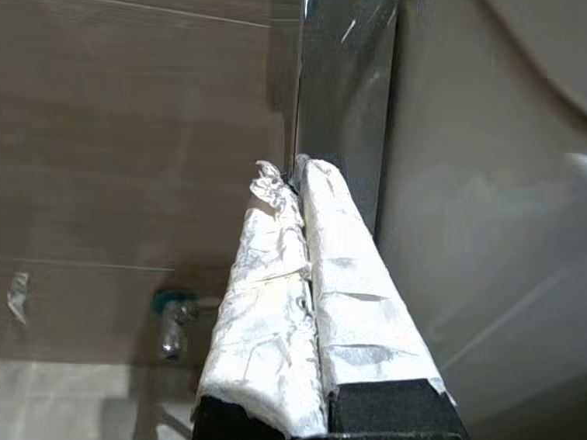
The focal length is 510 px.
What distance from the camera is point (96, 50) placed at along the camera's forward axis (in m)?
0.319

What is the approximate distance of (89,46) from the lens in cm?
31.6

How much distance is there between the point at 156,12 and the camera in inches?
11.97

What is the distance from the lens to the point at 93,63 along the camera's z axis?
12.82 inches

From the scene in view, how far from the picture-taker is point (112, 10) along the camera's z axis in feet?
0.982

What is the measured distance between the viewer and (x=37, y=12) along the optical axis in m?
0.294

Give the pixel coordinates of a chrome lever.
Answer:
(347, 46)
